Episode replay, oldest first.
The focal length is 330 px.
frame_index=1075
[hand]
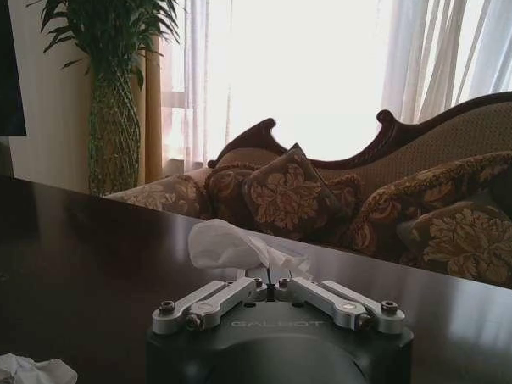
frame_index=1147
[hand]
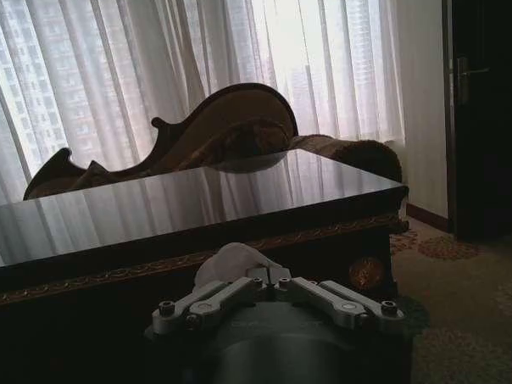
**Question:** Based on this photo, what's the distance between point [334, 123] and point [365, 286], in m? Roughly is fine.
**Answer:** roughly 2.4 m

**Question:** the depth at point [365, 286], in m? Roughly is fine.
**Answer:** roughly 0.4 m

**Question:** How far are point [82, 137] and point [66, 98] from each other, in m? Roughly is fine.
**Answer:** roughly 0.3 m

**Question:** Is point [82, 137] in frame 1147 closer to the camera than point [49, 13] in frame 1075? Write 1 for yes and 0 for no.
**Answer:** 0

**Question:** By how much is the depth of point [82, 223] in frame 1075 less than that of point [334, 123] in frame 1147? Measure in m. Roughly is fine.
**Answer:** 2.2 m

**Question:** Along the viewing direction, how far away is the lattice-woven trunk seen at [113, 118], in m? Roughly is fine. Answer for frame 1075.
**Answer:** roughly 1.9 m

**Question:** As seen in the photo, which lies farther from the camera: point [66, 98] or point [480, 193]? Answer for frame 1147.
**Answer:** point [66, 98]

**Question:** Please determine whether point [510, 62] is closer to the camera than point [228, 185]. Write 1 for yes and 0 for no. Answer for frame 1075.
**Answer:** 0

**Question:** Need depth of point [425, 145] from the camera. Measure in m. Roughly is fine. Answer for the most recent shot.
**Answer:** roughly 2.1 m

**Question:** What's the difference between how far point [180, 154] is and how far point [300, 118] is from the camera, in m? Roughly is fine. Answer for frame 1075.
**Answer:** roughly 0.5 m

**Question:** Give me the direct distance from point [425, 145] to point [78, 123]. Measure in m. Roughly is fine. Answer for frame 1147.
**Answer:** roughly 2.4 m

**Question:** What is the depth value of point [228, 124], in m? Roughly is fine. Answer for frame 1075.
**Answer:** roughly 2.4 m

